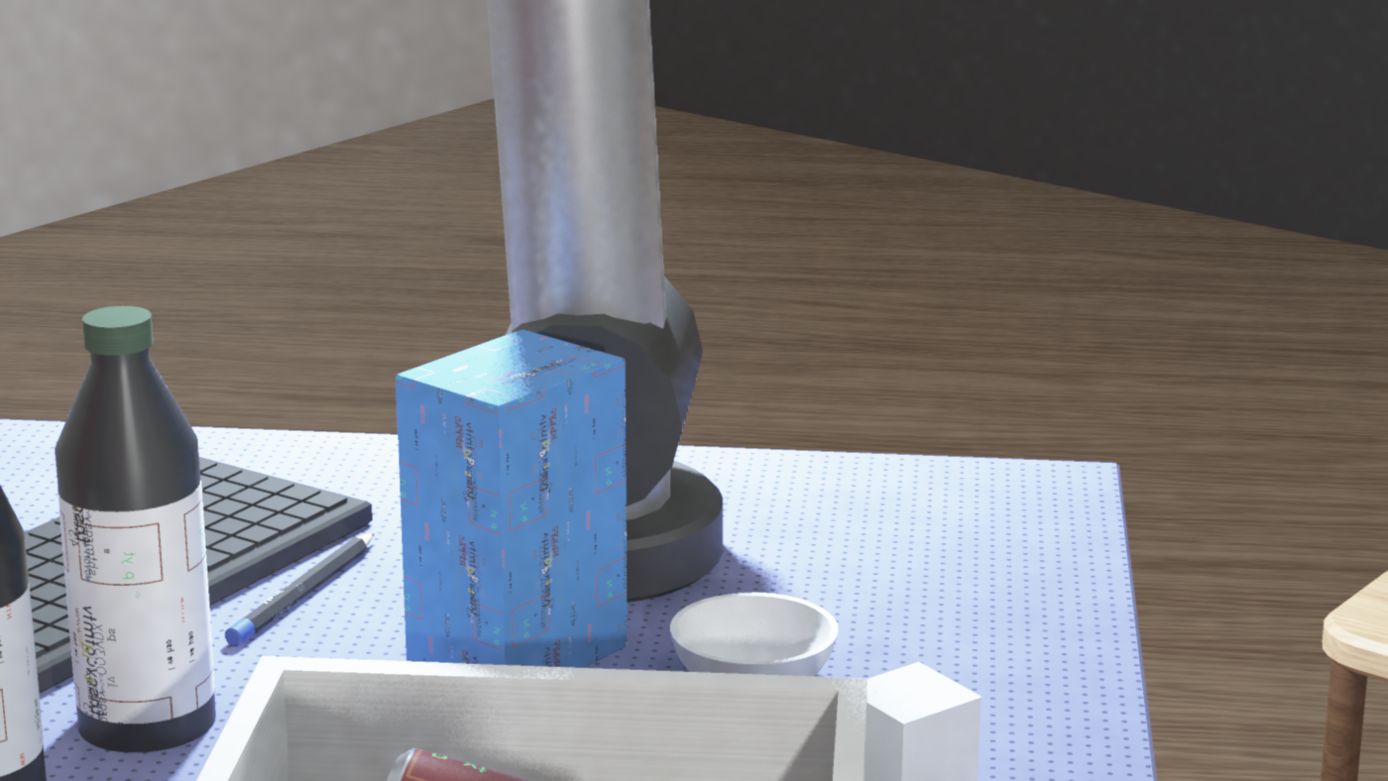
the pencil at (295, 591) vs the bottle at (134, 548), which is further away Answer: The pencil.
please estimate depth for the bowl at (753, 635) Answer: Roughly 133 centimetres.
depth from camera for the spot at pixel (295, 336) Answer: Roughly 410 centimetres.
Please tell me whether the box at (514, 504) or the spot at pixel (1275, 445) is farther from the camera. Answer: The spot at pixel (1275, 445).
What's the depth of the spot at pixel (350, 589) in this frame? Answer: Roughly 141 centimetres.
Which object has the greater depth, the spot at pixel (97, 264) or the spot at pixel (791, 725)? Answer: The spot at pixel (97, 264).
